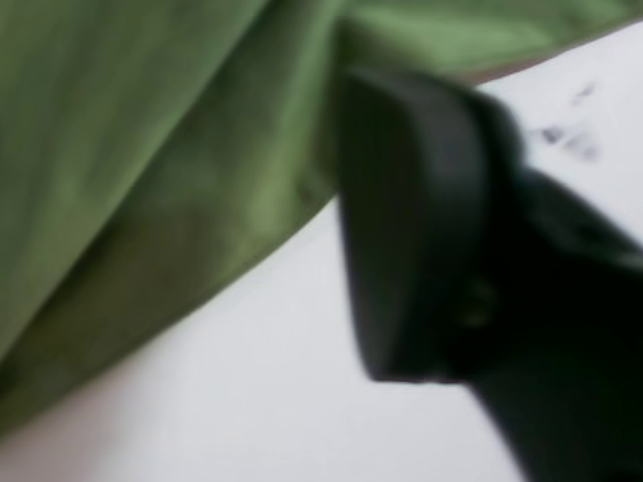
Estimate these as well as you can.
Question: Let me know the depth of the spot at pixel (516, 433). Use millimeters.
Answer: ~92 mm

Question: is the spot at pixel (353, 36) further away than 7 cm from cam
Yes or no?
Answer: yes

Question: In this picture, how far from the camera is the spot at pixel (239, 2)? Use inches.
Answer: ~5.9 in

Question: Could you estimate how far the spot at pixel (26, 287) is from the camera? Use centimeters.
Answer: ~14.4 cm

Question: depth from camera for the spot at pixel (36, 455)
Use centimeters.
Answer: ~15.1 cm

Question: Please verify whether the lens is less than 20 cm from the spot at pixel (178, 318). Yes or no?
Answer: yes

